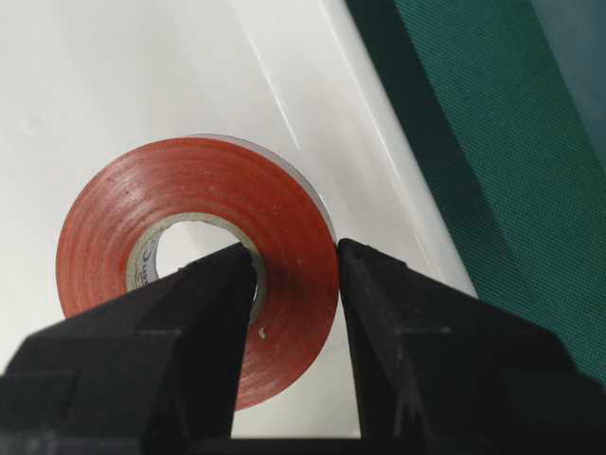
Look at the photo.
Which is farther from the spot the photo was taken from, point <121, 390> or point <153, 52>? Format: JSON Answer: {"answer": "point <153, 52>"}
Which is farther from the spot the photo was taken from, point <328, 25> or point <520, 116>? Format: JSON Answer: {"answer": "point <520, 116>"}
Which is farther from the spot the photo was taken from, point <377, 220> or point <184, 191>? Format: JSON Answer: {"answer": "point <377, 220>"}
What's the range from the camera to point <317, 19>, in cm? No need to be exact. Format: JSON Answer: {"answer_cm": 21}
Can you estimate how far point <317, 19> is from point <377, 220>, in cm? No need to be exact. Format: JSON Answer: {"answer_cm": 7}
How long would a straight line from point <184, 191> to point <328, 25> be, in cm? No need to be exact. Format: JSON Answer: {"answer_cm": 11}
